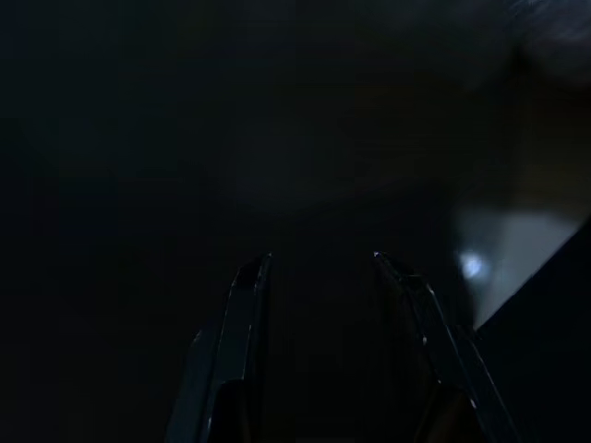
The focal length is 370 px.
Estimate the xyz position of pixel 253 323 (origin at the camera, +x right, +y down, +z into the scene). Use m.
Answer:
(-0.009, 0.022, 0.079)

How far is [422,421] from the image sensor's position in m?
0.078

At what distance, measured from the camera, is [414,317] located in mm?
80

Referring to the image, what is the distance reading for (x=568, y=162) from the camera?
0.864m

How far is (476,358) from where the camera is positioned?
6.7 cm

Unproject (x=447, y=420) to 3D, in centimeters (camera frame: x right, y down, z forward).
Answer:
(3.1, 4.0, 7.4)

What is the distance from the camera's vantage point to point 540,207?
0.877m

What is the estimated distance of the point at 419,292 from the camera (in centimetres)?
8.6

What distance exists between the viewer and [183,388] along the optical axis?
0.218 ft

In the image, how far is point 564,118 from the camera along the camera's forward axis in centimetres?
81.2

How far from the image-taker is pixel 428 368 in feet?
0.228

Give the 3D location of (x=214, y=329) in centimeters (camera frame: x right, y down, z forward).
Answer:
(-1.6, 2.2, 7.5)
